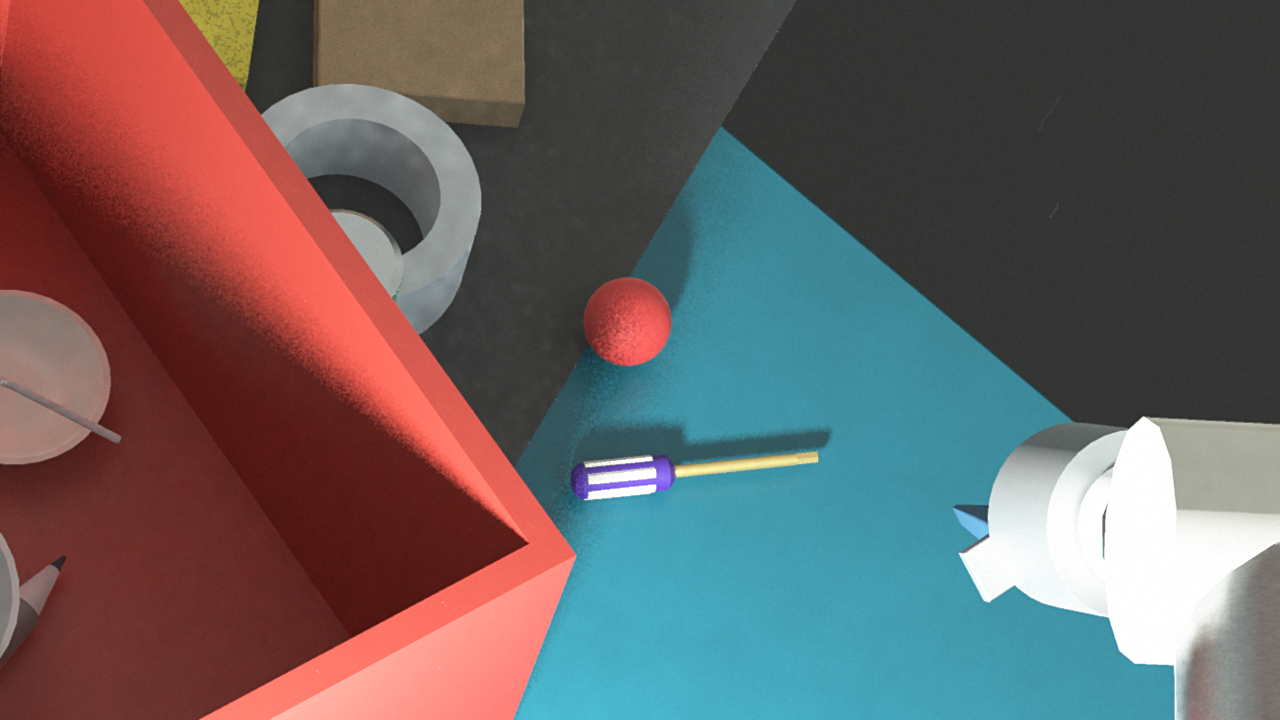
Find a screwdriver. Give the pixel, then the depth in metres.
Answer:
[661,472], 2.134 metres

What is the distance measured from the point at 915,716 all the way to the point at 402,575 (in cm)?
26.0

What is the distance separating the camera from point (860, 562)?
84.61 inches

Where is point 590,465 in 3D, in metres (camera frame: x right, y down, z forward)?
(-0.022, 0.047, 2.129)

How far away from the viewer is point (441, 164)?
2153mm

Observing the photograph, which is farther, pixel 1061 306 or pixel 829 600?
pixel 1061 306

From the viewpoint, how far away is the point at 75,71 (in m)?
2.059

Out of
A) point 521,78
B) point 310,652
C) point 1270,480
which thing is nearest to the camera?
point 1270,480

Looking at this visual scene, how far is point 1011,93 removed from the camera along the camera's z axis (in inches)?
126.20

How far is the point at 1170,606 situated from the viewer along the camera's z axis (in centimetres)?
174.6

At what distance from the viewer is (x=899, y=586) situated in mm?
2147

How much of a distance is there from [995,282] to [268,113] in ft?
3.474

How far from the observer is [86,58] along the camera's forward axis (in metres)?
2.042

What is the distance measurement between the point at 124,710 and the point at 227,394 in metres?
0.145

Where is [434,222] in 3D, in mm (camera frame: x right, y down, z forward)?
(-93, -62, 2159)

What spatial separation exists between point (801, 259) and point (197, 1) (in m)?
0.303

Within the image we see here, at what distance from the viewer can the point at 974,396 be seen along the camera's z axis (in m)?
2.204

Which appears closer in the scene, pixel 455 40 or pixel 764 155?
pixel 455 40
